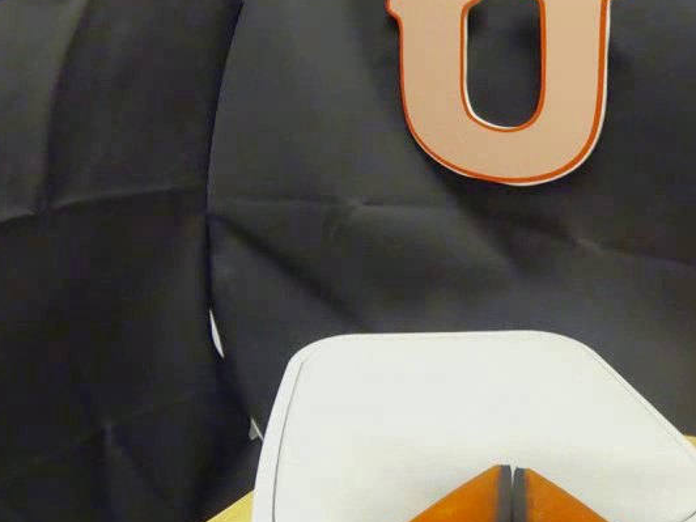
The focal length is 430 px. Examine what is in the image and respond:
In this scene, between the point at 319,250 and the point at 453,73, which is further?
the point at 319,250

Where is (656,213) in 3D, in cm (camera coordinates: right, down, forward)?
(35.5, -6.9, 39.1)

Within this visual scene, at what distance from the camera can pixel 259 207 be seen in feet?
2.495

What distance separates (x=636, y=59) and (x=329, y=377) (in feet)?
1.621

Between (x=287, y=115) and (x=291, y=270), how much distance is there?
12.30 inches

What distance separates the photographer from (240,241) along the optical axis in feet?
2.644

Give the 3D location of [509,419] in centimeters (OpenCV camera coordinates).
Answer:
(8.6, 10.3, 20.8)

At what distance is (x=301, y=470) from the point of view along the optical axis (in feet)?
0.588

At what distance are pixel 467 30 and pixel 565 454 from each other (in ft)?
1.911

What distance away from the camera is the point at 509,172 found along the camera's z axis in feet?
1.692

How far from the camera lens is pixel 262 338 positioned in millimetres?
875

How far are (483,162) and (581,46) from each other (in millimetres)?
226

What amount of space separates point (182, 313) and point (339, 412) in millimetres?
642

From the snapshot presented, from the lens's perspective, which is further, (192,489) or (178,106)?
(192,489)

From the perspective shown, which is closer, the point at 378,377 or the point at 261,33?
the point at 378,377

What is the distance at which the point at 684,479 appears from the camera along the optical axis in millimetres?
128

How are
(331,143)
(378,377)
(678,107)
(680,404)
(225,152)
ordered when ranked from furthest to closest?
(225,152) > (331,143) > (680,404) > (678,107) > (378,377)

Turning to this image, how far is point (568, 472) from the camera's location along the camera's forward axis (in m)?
0.157

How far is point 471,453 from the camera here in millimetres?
185

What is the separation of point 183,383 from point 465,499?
31.52 inches

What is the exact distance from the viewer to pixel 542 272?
0.518 meters

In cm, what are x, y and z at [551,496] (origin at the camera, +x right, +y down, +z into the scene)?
(6.0, 9.1, 10.7)

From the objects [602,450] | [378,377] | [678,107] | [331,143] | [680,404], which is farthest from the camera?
[331,143]
